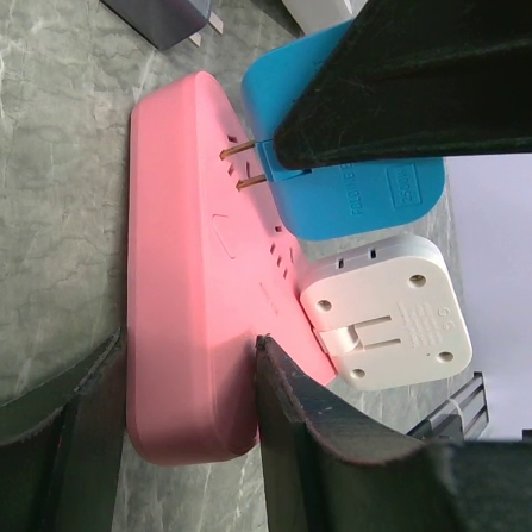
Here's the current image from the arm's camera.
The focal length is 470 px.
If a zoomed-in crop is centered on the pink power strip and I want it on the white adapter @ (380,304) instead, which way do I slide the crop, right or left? right
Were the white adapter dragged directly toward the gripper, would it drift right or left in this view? left
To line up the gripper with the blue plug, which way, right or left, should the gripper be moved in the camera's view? right
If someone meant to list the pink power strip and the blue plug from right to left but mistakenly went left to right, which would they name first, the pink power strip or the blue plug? the pink power strip
